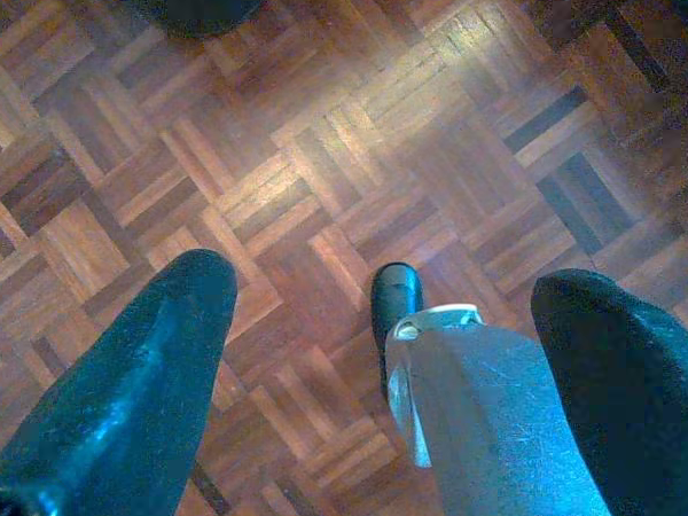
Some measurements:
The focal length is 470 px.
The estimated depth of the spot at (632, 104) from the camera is 24 inches.
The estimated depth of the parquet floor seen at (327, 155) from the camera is 25 inches.
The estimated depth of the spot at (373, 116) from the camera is 25 inches.
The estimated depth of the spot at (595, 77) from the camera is 24 inches.
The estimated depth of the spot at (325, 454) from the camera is 26 inches.
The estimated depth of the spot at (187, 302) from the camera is 3 inches.
